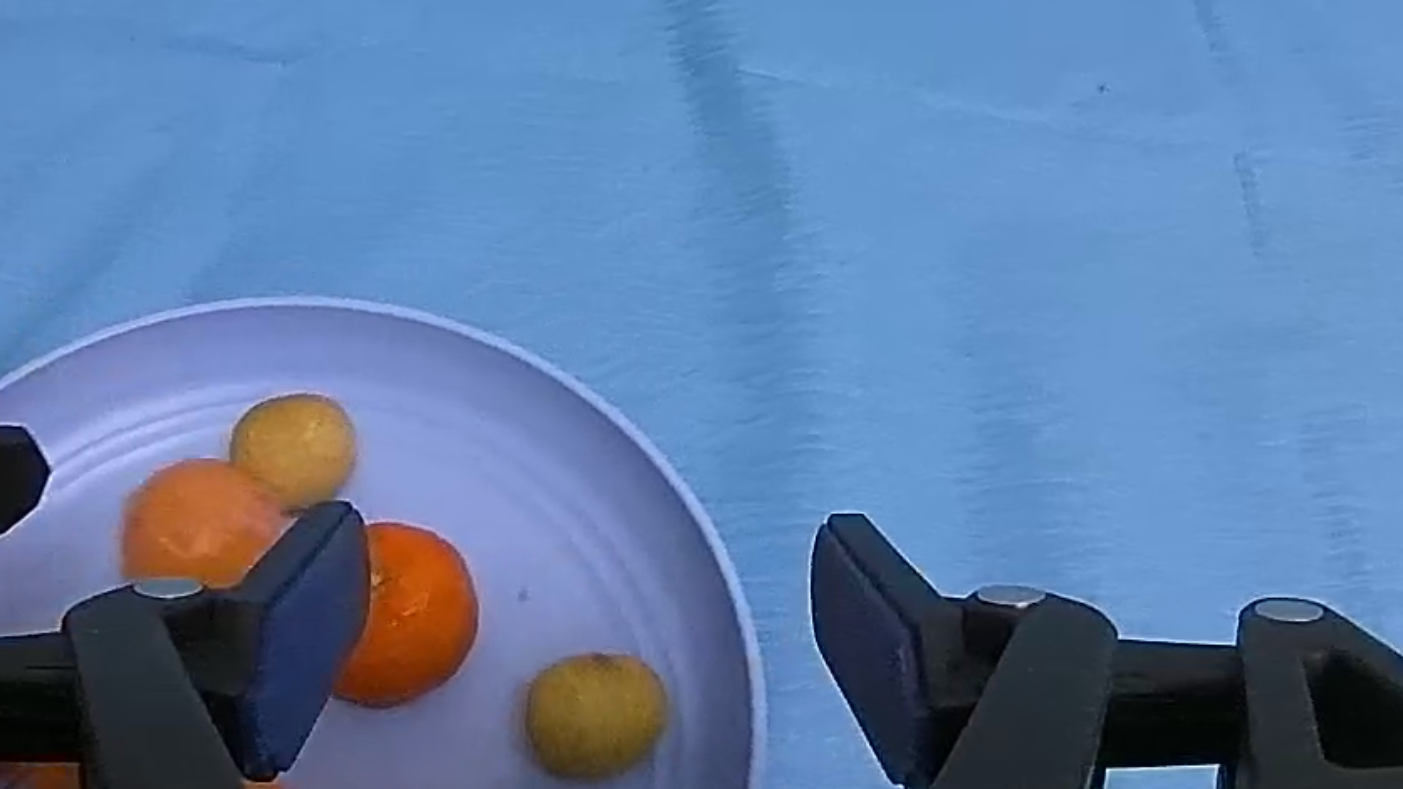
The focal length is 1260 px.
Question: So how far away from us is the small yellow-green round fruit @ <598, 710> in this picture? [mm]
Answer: 227

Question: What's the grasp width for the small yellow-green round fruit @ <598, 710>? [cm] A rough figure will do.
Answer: 3

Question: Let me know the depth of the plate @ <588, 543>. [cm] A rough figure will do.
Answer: 27

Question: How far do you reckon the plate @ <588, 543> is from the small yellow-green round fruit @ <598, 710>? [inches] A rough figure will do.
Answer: 2

